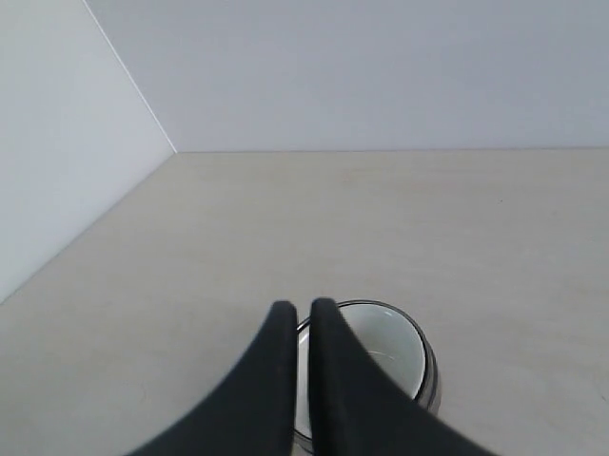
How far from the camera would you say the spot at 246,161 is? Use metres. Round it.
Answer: That's 1.00 m.
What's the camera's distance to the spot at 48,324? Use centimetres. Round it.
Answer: Maybe 78 cm.
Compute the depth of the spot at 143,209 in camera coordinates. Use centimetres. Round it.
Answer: Maybe 100 cm.
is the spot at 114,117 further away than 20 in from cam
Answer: Yes
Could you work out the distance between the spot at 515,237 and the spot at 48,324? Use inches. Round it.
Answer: Approximately 28 in.
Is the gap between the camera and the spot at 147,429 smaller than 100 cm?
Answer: Yes
